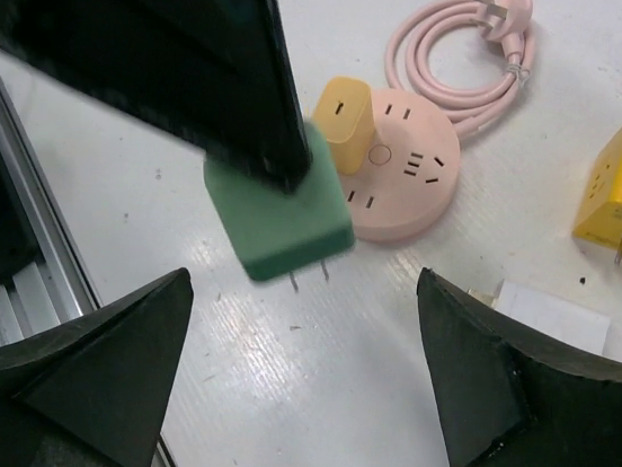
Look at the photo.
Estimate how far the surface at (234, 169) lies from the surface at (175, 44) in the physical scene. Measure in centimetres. Best guess: 4.1 centimetres.
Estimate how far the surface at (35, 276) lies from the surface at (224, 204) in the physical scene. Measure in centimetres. Best guess: 27.9 centimetres.
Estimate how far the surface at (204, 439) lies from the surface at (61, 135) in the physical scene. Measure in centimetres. Best guess: 28.0 centimetres.
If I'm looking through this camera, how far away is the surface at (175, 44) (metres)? Its depth is about 0.102 metres.
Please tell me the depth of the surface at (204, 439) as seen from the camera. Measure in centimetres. Roughly 28.0 centimetres from the viewpoint.
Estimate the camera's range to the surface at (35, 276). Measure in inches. About 13.4 inches.
